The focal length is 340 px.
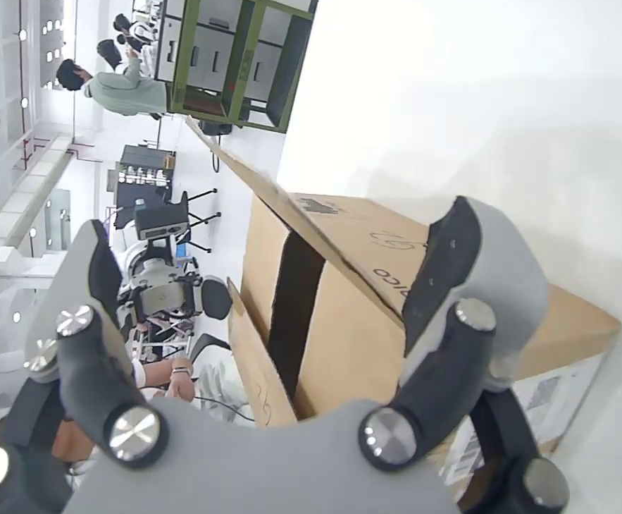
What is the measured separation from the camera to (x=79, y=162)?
553.7 cm

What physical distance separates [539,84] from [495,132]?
52 mm

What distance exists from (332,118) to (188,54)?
1466 mm

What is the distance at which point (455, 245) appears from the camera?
9.0 centimetres

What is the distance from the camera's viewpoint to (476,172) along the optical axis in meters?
0.323

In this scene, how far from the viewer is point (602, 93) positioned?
227mm

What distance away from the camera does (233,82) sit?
1755 mm

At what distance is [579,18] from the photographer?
0.754 feet

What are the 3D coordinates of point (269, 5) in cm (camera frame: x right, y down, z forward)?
(-20.8, -125.2, 148.8)

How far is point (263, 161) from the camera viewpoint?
2595 millimetres

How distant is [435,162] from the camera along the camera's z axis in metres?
0.366

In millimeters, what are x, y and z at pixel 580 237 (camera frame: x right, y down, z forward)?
(194, -13, 251)

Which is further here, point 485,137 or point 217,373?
point 217,373

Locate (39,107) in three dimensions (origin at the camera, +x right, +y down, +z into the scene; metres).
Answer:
(-4.986, -2.654, 5.187)

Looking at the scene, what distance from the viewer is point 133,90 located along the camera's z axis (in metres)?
2.265

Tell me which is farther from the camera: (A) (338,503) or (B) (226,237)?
(B) (226,237)

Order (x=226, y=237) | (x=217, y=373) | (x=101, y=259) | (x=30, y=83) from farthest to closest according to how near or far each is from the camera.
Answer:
1. (x=30, y=83)
2. (x=226, y=237)
3. (x=217, y=373)
4. (x=101, y=259)

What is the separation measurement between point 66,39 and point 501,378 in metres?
7.557

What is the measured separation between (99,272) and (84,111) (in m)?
7.170

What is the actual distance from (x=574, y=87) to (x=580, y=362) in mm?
193

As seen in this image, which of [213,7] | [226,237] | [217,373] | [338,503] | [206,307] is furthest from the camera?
[226,237]

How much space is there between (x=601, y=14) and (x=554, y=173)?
0.118 meters

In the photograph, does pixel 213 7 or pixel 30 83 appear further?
pixel 30 83
